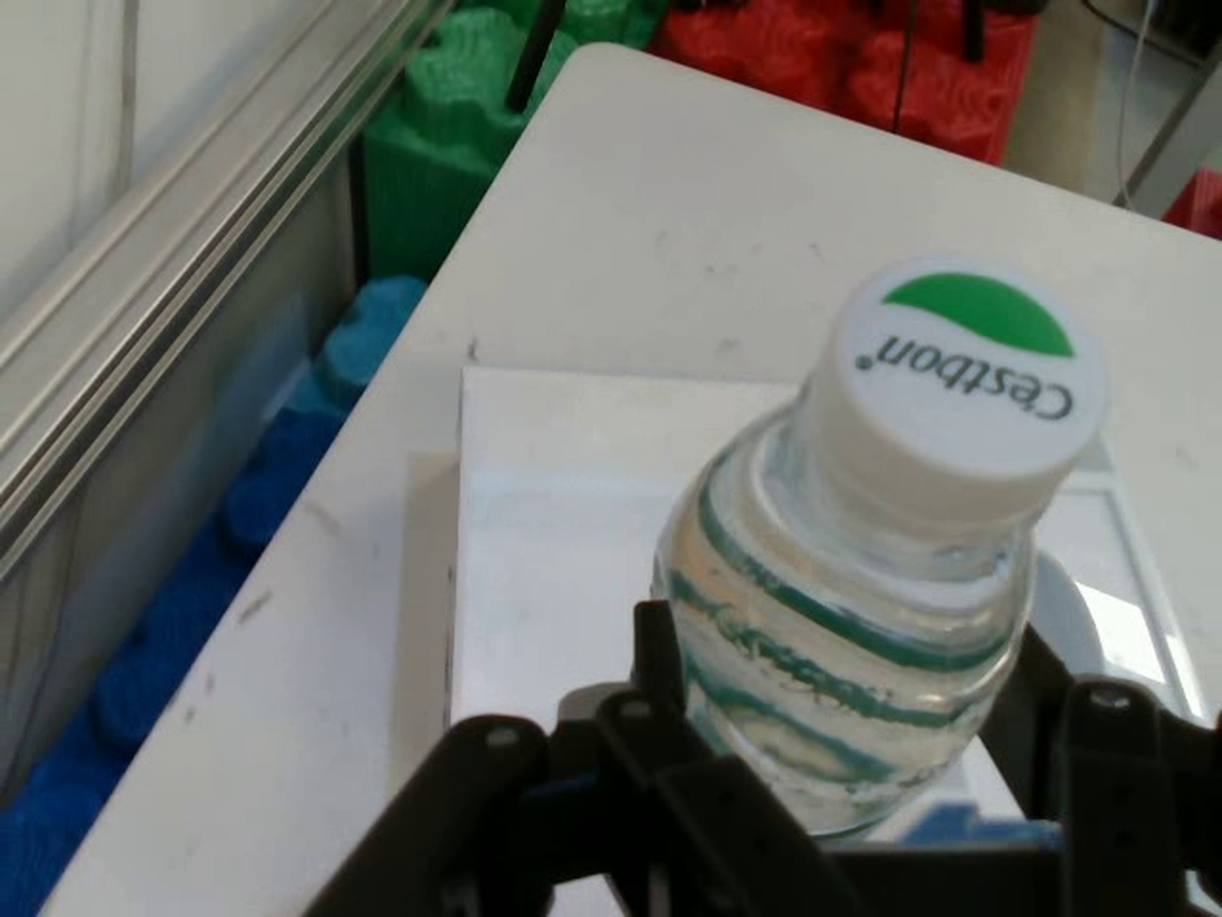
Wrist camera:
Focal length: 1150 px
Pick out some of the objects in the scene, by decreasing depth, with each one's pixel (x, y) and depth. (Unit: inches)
- blue plastic block: [310, 396]; 35.7 in
- blue plastic block: [350, 358]; 35.1 in
- green plastic block: [436, 146]; 34.6 in
- blue plastic block: [252, 511]; 31.5 in
- blue plastic block: [210, 554]; 31.3 in
- blue plastic block: [130, 694]; 27.9 in
- blue plastic block: [79, 757]; 27.3 in
- blue plastic block: [41, 831]; 25.4 in

